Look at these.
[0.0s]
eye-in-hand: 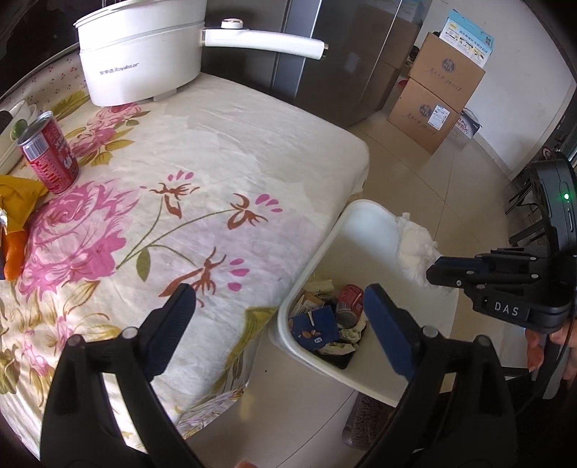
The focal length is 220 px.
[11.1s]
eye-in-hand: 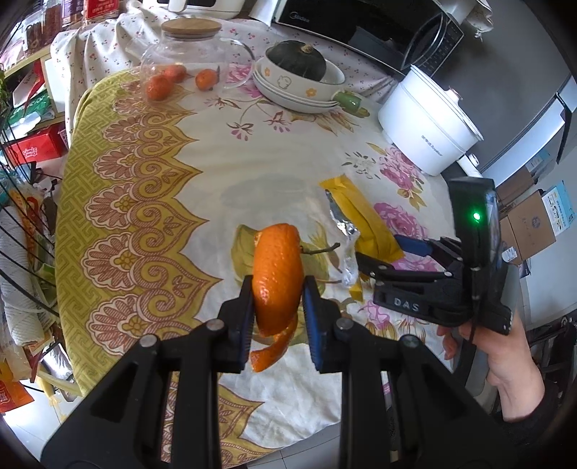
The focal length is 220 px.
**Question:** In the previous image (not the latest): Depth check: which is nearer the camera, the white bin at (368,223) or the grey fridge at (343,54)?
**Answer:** white bin

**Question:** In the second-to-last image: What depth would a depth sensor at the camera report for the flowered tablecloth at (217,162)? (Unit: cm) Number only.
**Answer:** 20.8

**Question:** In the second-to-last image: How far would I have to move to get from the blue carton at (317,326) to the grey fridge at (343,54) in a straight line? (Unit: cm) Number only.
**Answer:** 58.4

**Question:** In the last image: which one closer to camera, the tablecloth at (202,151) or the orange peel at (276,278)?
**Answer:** orange peel

